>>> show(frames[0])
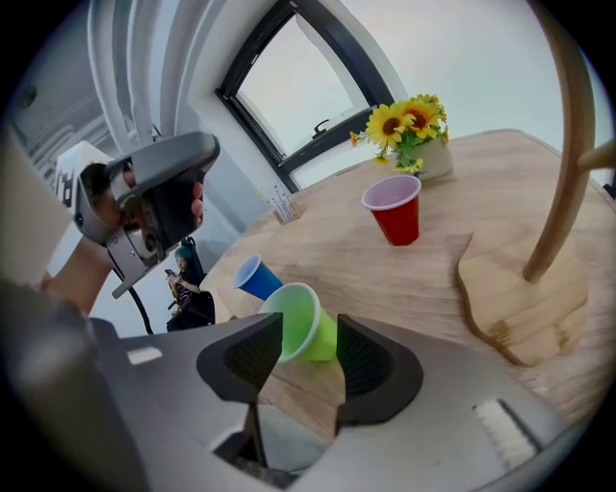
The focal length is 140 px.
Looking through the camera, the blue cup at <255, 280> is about 22.3 cm away.
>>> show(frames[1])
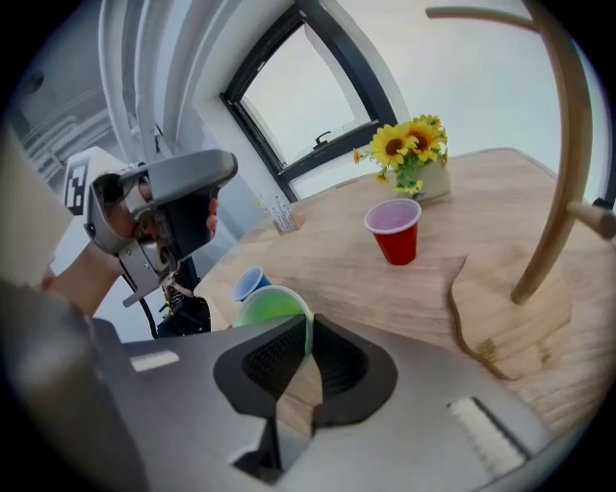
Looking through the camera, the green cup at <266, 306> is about 12.4 cm away.
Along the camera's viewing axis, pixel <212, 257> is 161.5 cm out.
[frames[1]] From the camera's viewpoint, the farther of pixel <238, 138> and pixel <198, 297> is pixel <238, 138>.
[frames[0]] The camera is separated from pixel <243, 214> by 148.6 cm.
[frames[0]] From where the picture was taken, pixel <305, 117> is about 77.8 cm away.
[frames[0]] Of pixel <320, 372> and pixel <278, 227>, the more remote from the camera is pixel <278, 227>.
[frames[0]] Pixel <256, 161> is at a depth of 101.7 cm.
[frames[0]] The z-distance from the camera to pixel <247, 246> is 63.1 cm.
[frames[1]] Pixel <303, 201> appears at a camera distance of 77.4 cm.
